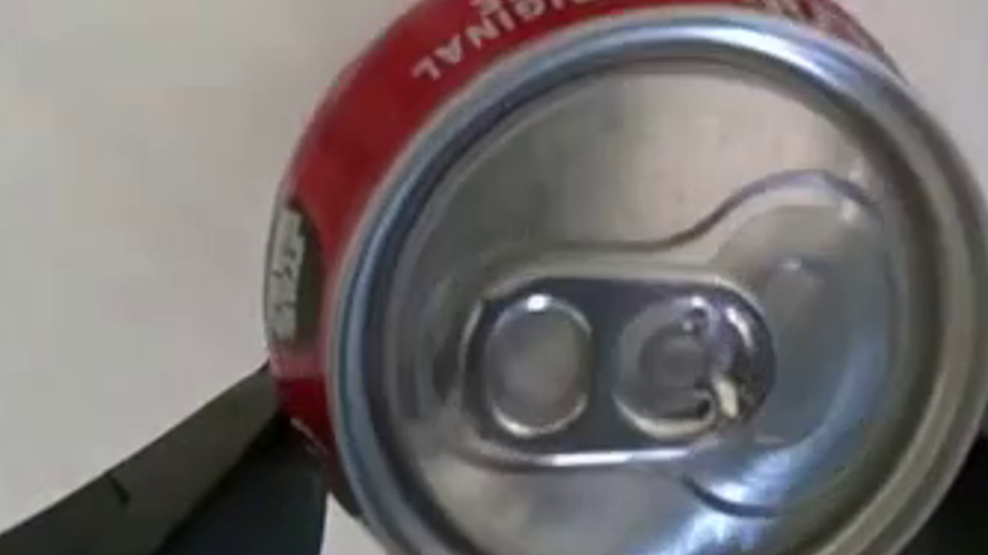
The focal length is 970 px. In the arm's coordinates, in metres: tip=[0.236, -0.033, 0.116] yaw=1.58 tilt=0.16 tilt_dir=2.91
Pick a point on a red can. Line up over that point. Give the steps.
Red can: pixel (636, 286)
Going straight down, the gripper lands at: (616, 403)
Offset right in the picture ≈ -0.003 m
Offset up in the picture ≈ 0.022 m
Picture right, in the arm's axes = (cos(yaw), sin(yaw)) = (cos(1.58), sin(1.58)) = (-0.009, 1.000)
Picture up, in the arm's axes = (-sin(yaw), cos(yaw)) = (-1.000, -0.009)
Move = offset right × picture right + offset up × picture up = -0.003 × (-0.009, 1.000) + 0.022 × (-1.000, -0.009) = (-0.022, -0.003) m
New position = tip + move = (0.236, -0.033) + (-0.022, -0.003) = (0.214, -0.036) m
Distance to move = √((-0.022)² + (-0.003)²) = 0.022 m
Already lined up (within 0.02 m)? 0.022 ≥ 0.02, so no
